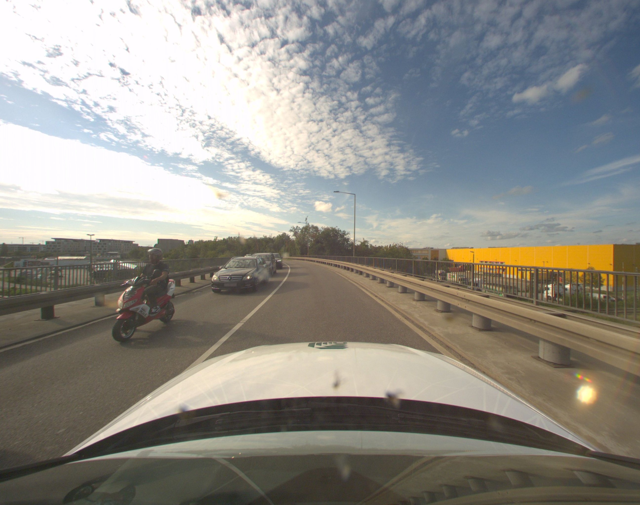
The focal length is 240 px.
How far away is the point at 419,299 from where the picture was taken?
6.84m

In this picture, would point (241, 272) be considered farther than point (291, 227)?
No

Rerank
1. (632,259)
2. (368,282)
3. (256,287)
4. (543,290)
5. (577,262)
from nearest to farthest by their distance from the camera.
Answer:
(543,290) < (256,287) < (368,282) < (632,259) < (577,262)

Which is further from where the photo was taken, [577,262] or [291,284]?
[577,262]

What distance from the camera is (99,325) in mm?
5459

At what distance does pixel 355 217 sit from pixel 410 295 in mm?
21817

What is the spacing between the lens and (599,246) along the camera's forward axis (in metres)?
72.6

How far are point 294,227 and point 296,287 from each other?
6009 cm

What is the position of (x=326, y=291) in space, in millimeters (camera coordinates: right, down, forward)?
(58, 1559, 9305)

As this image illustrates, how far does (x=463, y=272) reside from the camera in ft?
30.2

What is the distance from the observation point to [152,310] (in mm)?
4901

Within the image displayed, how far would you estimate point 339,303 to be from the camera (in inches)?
285

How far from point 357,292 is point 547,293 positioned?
527cm

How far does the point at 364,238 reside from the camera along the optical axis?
73.0 metres

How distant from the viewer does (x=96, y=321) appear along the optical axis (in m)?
5.67

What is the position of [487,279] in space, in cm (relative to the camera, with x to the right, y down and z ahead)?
(543, 95, 798)

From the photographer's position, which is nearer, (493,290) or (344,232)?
(493,290)

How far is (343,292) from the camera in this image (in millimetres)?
9064

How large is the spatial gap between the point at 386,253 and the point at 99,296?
190 feet

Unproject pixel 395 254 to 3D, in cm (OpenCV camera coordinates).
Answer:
(1855, 84, 6291)

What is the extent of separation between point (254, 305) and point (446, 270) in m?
8.16

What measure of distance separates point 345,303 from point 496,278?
482 centimetres

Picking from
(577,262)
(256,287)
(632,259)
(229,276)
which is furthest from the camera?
(577,262)
